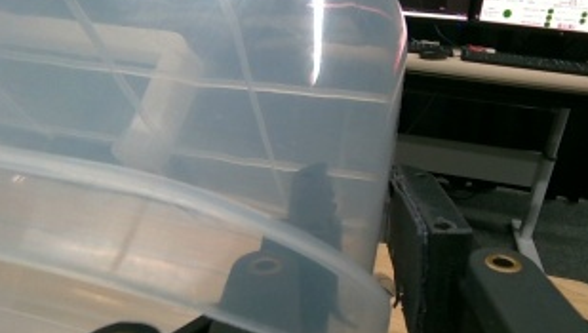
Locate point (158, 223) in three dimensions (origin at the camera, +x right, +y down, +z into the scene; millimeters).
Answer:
(-20, 8, 62)

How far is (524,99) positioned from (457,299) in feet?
3.811

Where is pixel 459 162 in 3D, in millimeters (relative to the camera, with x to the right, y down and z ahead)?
(694, -16, 1681)

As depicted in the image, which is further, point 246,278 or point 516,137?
point 516,137

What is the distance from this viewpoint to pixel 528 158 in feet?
5.180

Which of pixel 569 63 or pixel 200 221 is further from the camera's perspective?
pixel 569 63

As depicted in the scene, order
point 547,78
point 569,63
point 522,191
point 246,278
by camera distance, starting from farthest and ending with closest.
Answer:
1. point 522,191
2. point 569,63
3. point 547,78
4. point 246,278

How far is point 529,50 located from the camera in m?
1.508

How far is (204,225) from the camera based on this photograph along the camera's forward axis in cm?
6.3

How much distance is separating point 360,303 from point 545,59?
1542 mm

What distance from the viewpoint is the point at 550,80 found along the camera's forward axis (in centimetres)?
108.9

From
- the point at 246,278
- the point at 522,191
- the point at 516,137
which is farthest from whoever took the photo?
the point at 522,191

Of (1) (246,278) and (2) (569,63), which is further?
(2) (569,63)

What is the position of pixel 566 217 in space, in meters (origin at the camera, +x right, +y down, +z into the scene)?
(1.302, 0.246, 1.872)

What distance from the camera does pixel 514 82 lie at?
1048mm

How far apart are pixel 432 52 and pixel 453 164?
1.899 ft

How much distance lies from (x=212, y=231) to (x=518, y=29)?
1.659 meters

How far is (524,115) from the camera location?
1830 mm

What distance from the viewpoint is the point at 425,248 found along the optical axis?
0.073 metres

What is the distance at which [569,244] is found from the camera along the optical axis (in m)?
1.673

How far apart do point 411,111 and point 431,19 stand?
51.6 centimetres

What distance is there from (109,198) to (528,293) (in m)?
0.064

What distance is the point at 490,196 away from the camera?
1.998 metres
